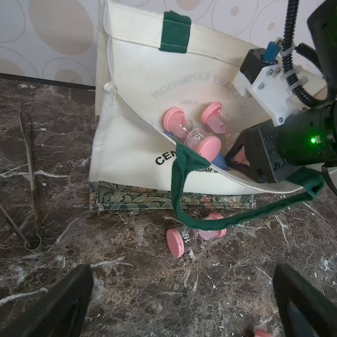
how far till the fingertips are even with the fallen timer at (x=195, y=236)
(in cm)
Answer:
Roughly 16.9 centimetres ahead of the tips.
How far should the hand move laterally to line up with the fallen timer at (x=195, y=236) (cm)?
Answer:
From here, 2.2 centimetres to the right.
